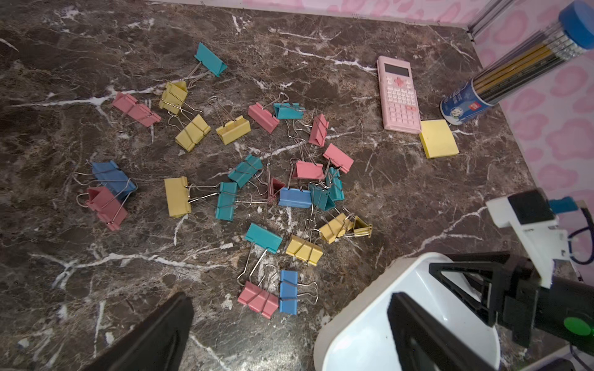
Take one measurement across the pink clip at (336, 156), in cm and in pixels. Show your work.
Real size ≈ 5.0 cm
Opposite edges: (326, 149), (350, 167)
Apparent size = sqrt((350 - 326)^2 + (167 - 149)^2) = 30 px
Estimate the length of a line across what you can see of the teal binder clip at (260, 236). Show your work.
Real size ≈ 5.1 cm
Opposite edges: (248, 230), (279, 246)
Apparent size = sqrt((279 - 248)^2 + (246 - 230)^2) = 35 px
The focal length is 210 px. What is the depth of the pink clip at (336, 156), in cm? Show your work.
Depth = focal length * real size / apparent size = 210 * 5.0 / 30 = 35.0 cm
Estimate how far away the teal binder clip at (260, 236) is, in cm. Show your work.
Depth = focal length * real size / apparent size = 210 * 5.1 / 35 = 30.6 cm
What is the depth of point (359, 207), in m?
0.364
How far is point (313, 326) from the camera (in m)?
0.300
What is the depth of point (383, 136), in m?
0.416
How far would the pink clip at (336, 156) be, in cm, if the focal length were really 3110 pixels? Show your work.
Depth = focal length * real size / apparent size = 3110 * 5.0 / 30 = 518.3 cm
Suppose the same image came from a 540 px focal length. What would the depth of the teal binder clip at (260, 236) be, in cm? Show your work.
Depth = focal length * real size / apparent size = 540 * 5.1 / 35 = 78.7 cm
